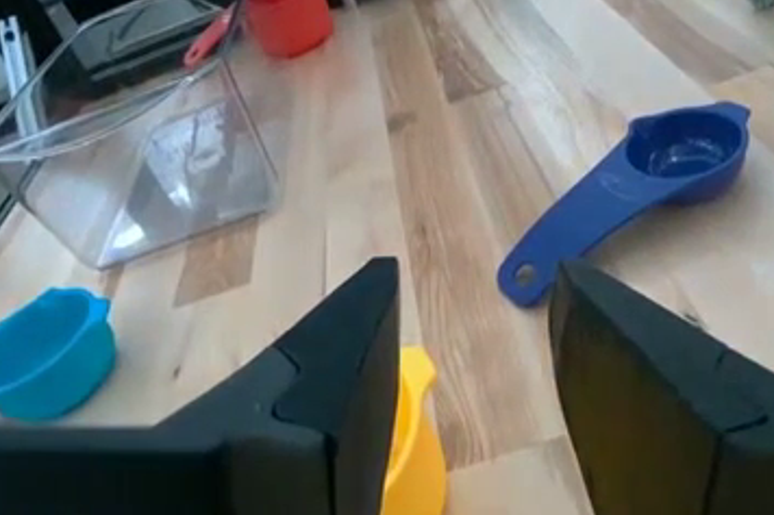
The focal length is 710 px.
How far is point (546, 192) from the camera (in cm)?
35.6
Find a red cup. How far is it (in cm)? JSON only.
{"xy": [288, 9], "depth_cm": 61.8}
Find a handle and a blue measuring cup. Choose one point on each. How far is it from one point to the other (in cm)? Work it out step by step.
Handle: pixel (612, 196), depth: about 30.4 cm
Blue measuring cup: pixel (675, 161), depth: about 32.0 cm
Offset across the image: about 3.7 cm
Depth offset = 32.0 - 30.4 = 1.6 cm
Distance = sqrt(offset across the image^2 + depth offset^2) = sqrt(3.7^2 + 1.6^2) = 4.0 cm
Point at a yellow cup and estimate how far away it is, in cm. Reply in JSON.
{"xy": [414, 487], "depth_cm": 20.4}
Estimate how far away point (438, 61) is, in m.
0.526
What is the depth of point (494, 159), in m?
0.396
